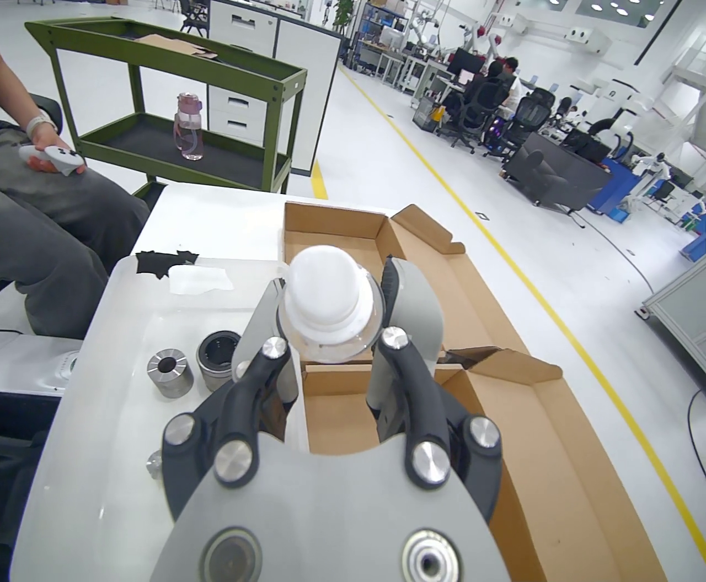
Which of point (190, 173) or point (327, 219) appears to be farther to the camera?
point (190, 173)

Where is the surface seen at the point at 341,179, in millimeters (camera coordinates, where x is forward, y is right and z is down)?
(2133, -23, -823)

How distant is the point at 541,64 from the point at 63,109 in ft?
22.073

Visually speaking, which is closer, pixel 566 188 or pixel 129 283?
pixel 129 283

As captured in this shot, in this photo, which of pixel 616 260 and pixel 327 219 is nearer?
pixel 327 219

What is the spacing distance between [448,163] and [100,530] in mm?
3760

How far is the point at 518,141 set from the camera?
3.541m

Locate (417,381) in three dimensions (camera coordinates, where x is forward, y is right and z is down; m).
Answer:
(0.076, 0.021, 0.029)

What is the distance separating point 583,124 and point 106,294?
439.5 cm

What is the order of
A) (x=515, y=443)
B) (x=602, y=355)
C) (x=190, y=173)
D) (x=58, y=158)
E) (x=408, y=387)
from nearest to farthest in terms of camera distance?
(x=408, y=387) → (x=515, y=443) → (x=58, y=158) → (x=190, y=173) → (x=602, y=355)

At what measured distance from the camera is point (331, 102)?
360.0 cm

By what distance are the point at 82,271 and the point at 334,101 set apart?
4.106 metres

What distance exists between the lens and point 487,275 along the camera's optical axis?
5.720 ft

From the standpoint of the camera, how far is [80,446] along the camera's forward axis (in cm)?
24.3

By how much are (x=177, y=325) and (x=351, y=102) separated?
4525 mm

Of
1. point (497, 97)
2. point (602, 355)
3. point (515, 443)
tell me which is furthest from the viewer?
point (497, 97)

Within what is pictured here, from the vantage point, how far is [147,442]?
268 millimetres

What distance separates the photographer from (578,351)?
1.501 m

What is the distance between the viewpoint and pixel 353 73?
5.373 metres

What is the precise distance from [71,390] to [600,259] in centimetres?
386.6

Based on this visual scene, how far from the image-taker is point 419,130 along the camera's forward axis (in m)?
3.965

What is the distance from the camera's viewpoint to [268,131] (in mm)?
754

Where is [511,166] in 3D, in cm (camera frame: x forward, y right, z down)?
(334.7, 220.5, -150.4)
